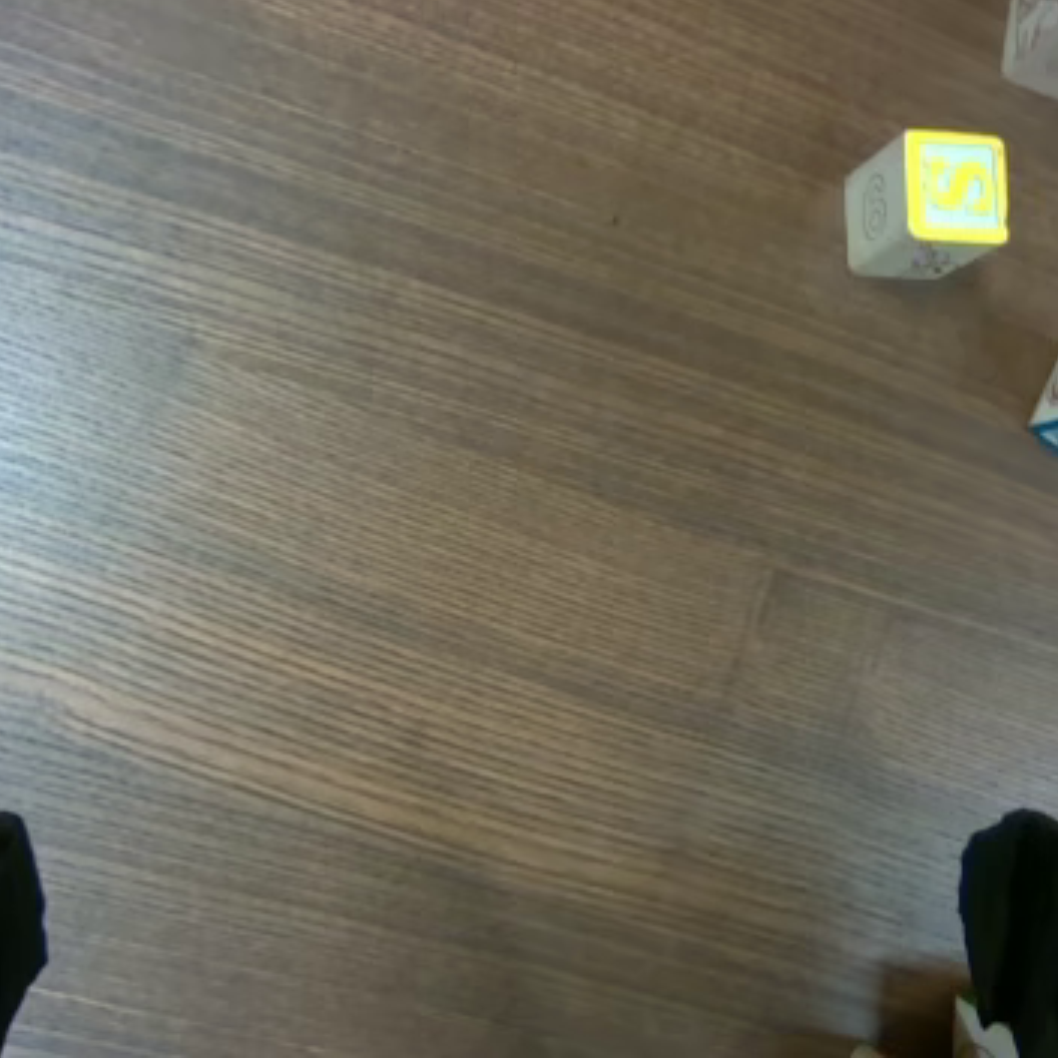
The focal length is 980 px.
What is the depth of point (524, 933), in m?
0.248
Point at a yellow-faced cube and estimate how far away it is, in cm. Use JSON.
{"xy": [927, 199], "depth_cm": 25.2}
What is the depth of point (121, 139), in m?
0.246
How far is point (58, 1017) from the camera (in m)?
0.226
